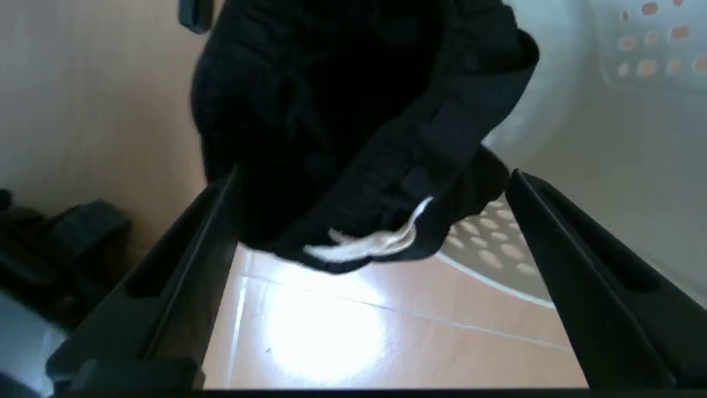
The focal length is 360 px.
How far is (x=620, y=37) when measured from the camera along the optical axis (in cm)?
43.3

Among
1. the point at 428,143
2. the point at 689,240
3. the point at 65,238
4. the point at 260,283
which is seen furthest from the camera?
the point at 260,283

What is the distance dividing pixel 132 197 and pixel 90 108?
0.150 metres

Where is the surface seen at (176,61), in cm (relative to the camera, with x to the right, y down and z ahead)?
(-25.8, -20.3, 52.6)

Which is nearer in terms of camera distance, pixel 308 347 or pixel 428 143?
pixel 428 143

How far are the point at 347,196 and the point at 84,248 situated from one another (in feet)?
1.613

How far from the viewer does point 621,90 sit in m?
0.432

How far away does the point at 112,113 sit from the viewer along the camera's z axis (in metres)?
0.553

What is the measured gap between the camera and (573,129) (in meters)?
0.462

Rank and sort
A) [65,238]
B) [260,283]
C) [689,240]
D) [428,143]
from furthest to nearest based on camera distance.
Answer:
[260,283] > [65,238] > [689,240] > [428,143]

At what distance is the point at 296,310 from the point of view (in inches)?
24.76

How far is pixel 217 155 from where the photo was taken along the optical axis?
9.84 inches

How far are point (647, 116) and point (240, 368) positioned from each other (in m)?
0.722

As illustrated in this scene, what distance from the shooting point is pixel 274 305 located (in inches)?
24.73

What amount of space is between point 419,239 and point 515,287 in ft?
0.304

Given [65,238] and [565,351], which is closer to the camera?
[65,238]

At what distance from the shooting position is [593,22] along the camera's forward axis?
45.2 cm

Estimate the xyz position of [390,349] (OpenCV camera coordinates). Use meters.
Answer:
(0.073, 0.274, 0.644)

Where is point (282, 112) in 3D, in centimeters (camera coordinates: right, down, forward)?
(-4.0, -5.1, 21.2)

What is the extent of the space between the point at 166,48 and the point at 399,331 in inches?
23.29

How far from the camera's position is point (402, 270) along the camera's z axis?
600mm

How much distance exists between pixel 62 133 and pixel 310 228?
0.587 m
